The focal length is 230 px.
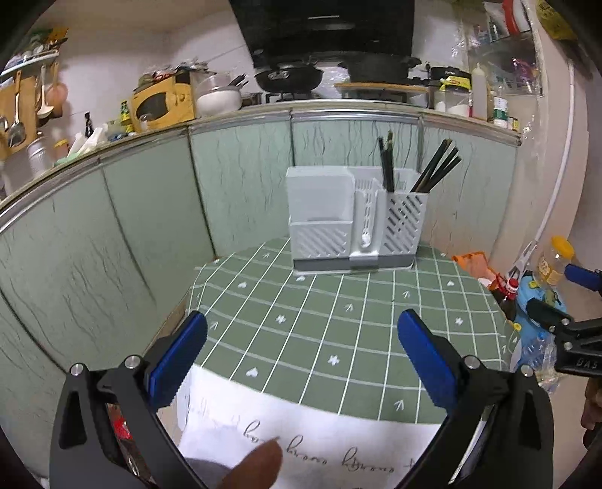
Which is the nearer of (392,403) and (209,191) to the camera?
(392,403)

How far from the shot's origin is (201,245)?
3.402 feet

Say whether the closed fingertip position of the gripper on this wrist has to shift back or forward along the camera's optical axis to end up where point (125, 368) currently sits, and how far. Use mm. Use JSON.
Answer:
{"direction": "back", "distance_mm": 74}

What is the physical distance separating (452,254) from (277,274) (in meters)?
0.794

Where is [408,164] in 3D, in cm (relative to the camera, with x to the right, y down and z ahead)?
(37.7, -30.1, 70.7)

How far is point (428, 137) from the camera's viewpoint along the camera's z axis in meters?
0.628

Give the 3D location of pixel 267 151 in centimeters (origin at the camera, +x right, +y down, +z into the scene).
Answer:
(-12.4, -36.9, 80.2)

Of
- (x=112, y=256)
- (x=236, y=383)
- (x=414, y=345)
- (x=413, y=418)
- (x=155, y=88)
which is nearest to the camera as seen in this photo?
(x=414, y=345)

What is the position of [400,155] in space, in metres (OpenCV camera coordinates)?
(0.344, -0.328, 0.700)

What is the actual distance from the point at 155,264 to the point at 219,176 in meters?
0.444

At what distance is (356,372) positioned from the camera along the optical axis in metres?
0.264

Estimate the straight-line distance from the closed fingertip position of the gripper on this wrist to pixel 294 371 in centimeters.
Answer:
18.8

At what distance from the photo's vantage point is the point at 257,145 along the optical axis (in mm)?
795

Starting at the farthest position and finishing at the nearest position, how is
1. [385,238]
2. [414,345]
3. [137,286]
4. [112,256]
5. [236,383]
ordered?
1. [137,286]
2. [112,256]
3. [385,238]
4. [236,383]
5. [414,345]

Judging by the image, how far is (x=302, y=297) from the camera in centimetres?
38.6

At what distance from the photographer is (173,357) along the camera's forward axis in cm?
7.2

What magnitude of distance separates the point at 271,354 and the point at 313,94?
52.45 inches

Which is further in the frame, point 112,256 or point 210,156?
point 210,156

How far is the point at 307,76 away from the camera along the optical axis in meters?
0.803

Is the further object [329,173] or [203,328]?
[329,173]

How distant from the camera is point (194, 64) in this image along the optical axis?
31.76 inches

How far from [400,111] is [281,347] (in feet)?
2.514

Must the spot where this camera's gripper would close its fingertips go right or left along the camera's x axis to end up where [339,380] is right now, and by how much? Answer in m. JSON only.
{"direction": "right", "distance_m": 0.049}

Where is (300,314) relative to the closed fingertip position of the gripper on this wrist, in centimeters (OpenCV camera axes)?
(0.0, 6.6, 22.5)

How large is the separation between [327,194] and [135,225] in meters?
0.656

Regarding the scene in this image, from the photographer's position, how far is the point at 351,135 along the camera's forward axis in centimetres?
71.0

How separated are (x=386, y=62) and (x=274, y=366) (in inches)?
43.40
